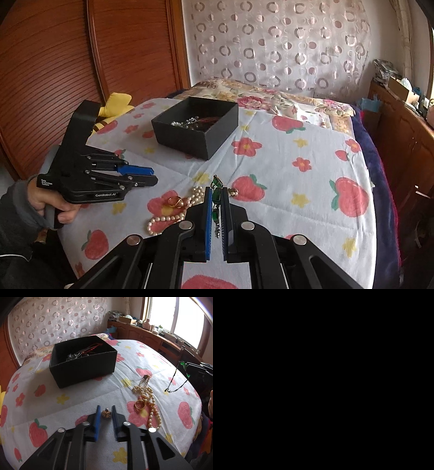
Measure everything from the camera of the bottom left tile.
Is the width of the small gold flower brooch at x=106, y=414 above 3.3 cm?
No.
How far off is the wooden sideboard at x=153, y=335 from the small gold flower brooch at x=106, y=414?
141.0 cm.
